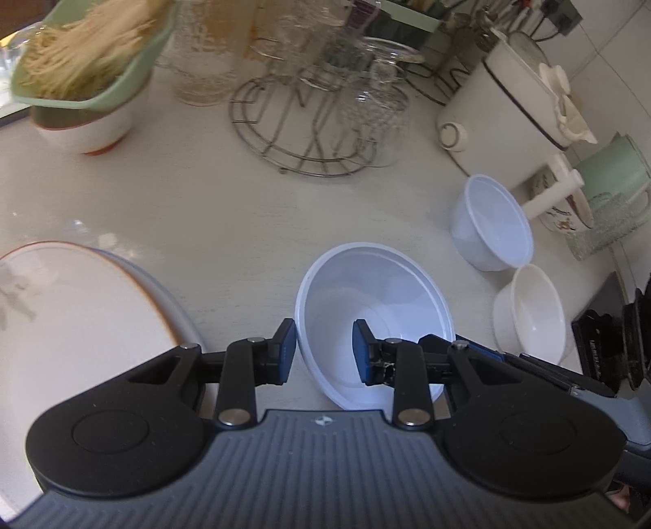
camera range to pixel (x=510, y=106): 10.8 inches.
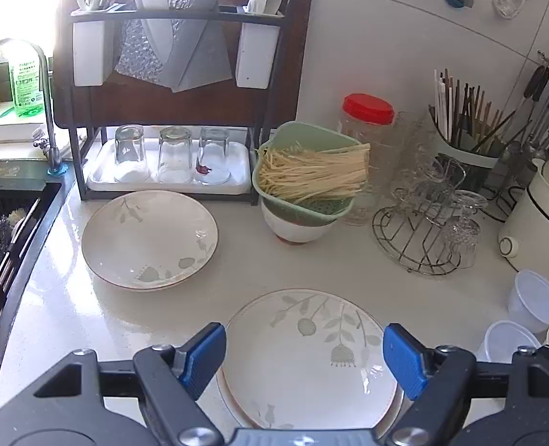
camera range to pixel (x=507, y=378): 3.0 inches.
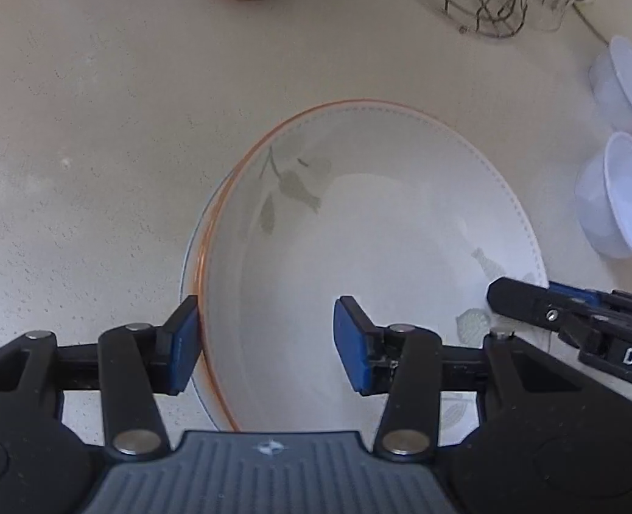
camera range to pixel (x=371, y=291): 8.6 inches.
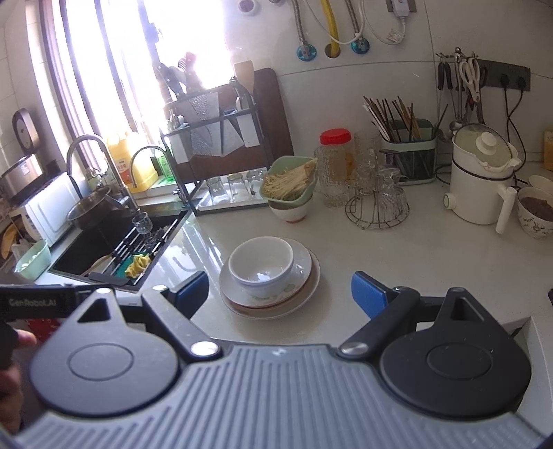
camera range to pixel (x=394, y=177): 20.7 inches.
